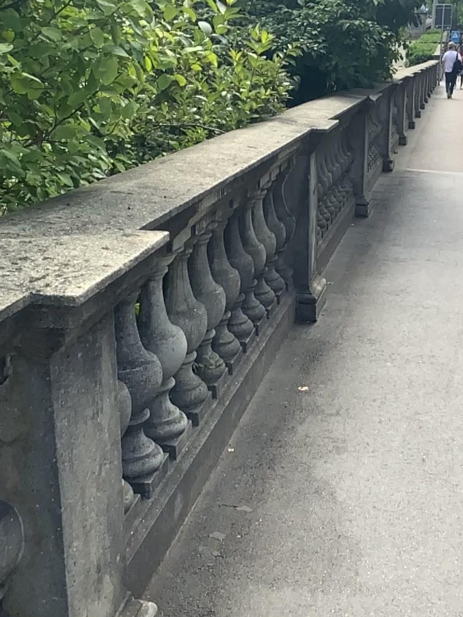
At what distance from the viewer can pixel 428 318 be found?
4.67m

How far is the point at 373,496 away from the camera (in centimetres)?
296

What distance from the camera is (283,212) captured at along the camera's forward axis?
4460mm

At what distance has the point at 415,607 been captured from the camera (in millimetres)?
2408

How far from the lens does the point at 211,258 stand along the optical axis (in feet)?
10.8

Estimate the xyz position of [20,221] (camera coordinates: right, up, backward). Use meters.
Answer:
(-0.44, 0.18, -1.93)

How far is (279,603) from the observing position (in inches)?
95.5

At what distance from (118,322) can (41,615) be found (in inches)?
24.7

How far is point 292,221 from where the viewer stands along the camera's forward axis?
4.62 m

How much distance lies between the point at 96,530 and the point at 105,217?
0.67m

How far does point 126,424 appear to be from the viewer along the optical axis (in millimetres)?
2249

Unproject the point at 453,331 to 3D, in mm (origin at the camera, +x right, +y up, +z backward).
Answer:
(1113, -116, -4493)

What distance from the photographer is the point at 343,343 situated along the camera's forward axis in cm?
432

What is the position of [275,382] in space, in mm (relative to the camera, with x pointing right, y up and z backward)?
(189, -316, -3903)
